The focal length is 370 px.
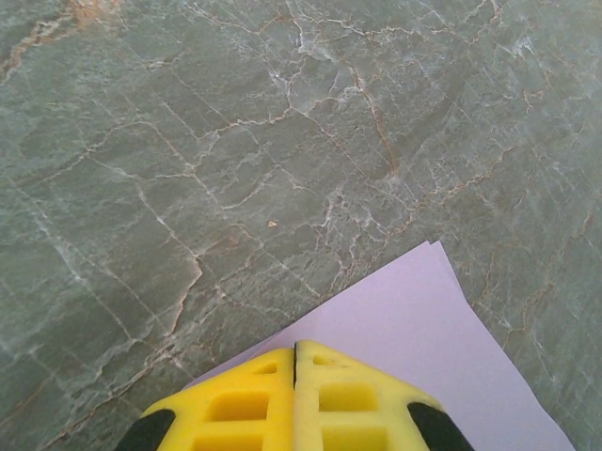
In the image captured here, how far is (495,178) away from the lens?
159 mm

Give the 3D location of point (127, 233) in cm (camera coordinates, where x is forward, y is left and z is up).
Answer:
(8.6, 4.0, -0.2)

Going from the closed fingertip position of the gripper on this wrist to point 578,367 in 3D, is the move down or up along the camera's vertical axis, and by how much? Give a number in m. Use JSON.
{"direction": "down", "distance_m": 0.025}

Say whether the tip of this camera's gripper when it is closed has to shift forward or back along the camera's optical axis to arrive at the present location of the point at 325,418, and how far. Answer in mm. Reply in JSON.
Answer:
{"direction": "back", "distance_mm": 34}

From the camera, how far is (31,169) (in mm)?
81

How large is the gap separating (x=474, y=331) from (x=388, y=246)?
1.81 inches

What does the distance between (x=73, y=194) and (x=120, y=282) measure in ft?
0.075

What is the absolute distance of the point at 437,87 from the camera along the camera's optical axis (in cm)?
15.6

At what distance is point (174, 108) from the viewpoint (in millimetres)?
99

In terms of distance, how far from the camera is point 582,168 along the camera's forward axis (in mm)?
198

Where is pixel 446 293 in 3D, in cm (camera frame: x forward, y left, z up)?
(12.9, -5.2, -2.3)

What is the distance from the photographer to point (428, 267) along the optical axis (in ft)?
0.420

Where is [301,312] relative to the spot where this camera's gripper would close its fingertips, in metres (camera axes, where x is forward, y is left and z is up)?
(0.008, 0.000, 0.011)

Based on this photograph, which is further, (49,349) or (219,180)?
(219,180)

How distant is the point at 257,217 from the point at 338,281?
3.1 cm

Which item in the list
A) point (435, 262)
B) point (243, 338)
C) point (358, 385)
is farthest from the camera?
point (435, 262)

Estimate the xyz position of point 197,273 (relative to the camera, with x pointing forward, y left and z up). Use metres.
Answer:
(0.092, 0.025, -0.012)

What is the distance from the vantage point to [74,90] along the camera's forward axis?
89 millimetres

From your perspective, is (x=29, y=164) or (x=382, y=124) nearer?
(x=29, y=164)

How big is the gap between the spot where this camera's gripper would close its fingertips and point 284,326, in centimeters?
1.0

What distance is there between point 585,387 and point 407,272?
10.2 centimetres

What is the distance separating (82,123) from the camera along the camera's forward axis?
8.8 centimetres

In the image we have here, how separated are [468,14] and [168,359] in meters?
0.204

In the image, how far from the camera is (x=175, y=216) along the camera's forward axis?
93 millimetres

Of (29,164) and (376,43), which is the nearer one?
(29,164)

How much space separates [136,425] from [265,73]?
0.328 feet

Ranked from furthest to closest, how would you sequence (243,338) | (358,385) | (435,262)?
1. (435,262)
2. (243,338)
3. (358,385)
